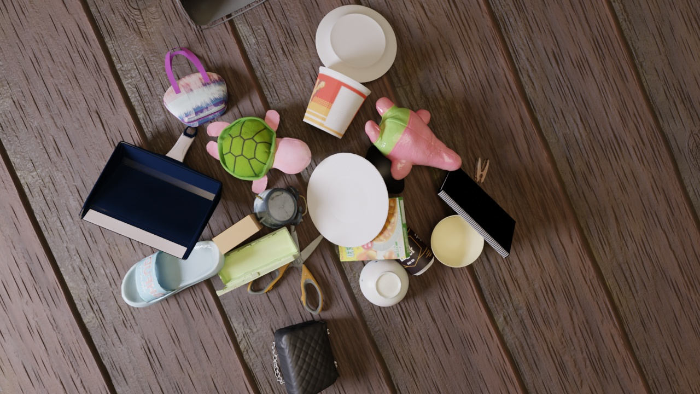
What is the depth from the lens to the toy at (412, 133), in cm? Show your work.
Edge pixels: (377, 101), (459, 167)
Real size across the view: about 23.9 cm
Apparent size = sqrt((459 - 377)^2 + (167 - 101)^2) = 105 px
Focal length: about 500 px
Distance from the camera = focal length * real size / apparent size = 500 * 23.9 / 105 = 113.8 cm
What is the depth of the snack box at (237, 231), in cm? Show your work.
Edge pixels: (217, 246), (257, 219)
Real size across the view: about 10.4 cm
Apparent size = sqrt((257 - 217)^2 + (246 - 219)^2) = 48 px
Distance from the camera = focal length * real size / apparent size = 500 * 10.4 / 48 = 108.3 cm
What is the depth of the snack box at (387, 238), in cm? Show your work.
Edge pixels: (337, 249), (410, 249)
Real size across the view: about 16.1 cm
Apparent size = 410 - 337 = 73 px
Distance from the camera = focal length * real size / apparent size = 500 * 16.1 / 73 = 110.3 cm
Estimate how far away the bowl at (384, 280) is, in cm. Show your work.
Edge pixels: (359, 283), (409, 283)
Real size across the view: about 11.4 cm
Apparent size = 409 - 359 = 50 px
Distance from the camera = focal length * real size / apparent size = 500 * 11.4 / 50 = 114.0 cm
